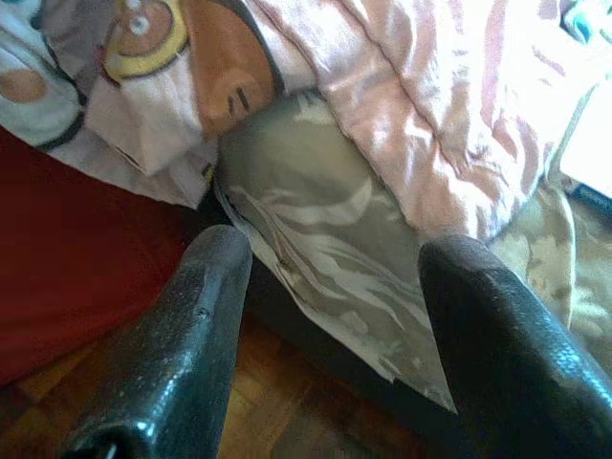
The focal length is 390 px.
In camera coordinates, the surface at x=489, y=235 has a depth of 9.9 inches.
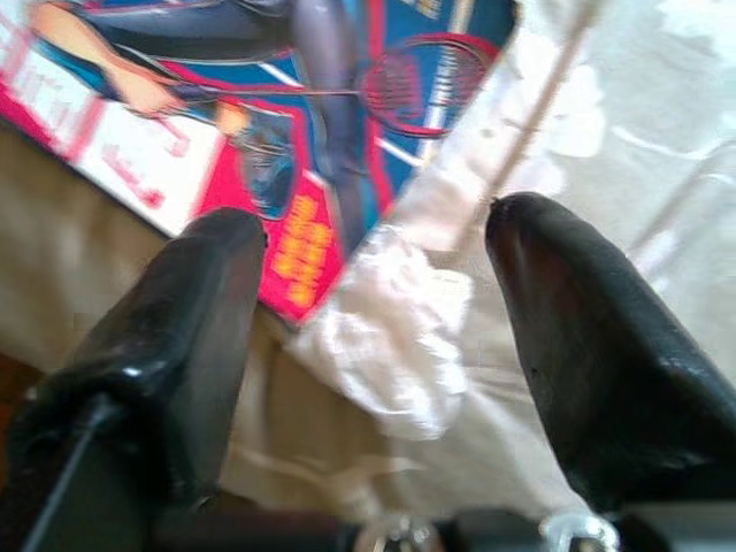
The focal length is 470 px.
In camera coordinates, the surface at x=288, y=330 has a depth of 6.4 inches.
